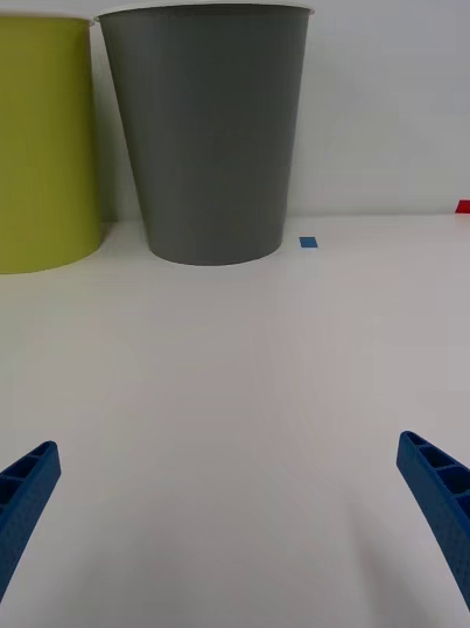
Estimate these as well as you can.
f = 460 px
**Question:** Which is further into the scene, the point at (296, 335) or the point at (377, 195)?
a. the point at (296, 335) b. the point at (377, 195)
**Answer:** b

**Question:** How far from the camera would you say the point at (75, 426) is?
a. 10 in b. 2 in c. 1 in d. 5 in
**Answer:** a

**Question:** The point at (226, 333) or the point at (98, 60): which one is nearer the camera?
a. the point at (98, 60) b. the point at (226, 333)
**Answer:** b

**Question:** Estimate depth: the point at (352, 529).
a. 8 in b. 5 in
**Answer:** a

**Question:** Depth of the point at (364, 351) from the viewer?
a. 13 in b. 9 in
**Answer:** a

